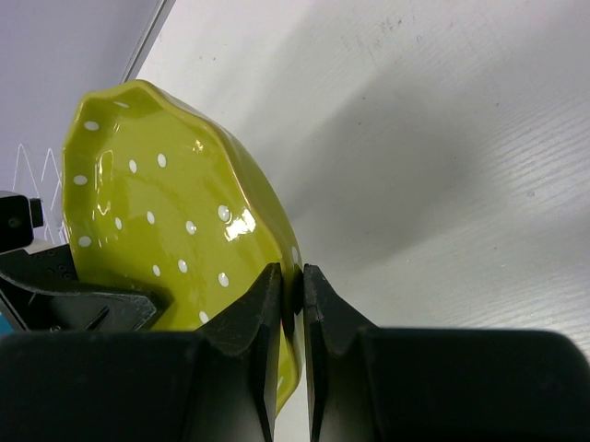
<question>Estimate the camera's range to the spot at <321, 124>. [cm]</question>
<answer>31.5</answer>
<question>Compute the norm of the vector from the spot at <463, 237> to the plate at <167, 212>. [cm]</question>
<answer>19.1</answer>
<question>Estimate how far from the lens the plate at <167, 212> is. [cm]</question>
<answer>19.2</answer>
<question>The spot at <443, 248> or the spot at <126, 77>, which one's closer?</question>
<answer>spot at <443, 248></answer>
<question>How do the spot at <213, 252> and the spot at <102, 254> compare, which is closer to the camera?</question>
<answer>spot at <213, 252></answer>
